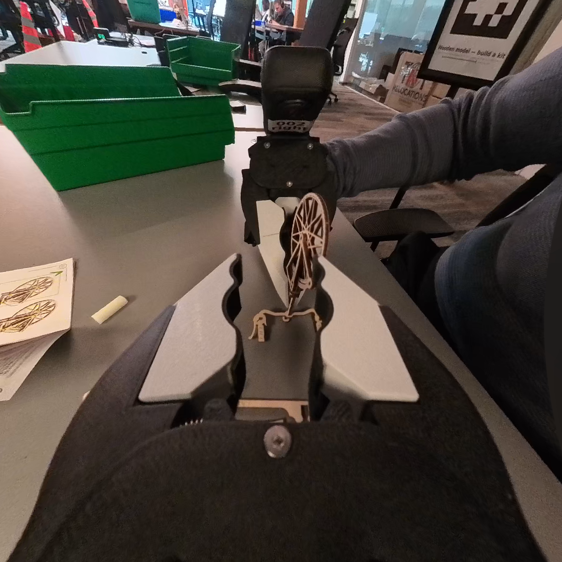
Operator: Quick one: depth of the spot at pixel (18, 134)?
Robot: 261 millimetres
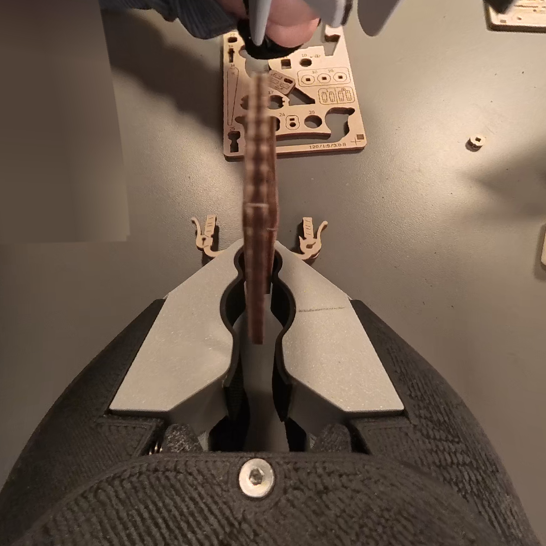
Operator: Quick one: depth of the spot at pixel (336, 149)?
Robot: 190 millimetres
